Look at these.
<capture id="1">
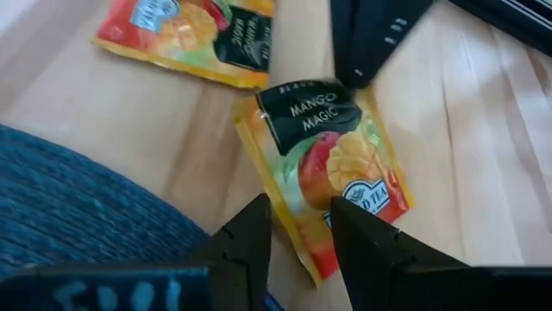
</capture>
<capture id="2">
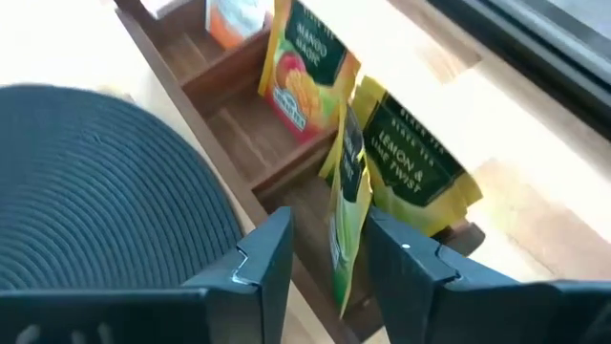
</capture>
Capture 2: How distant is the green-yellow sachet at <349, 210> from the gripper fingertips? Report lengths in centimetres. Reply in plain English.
The distance from the fingertips to the green-yellow sachet at <349, 210> is 0.9 cm.

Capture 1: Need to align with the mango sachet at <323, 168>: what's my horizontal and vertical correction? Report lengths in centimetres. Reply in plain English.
For a straight-on approach to the mango sachet at <323, 168>, shift the end effector 0.7 cm right and 1.5 cm up.

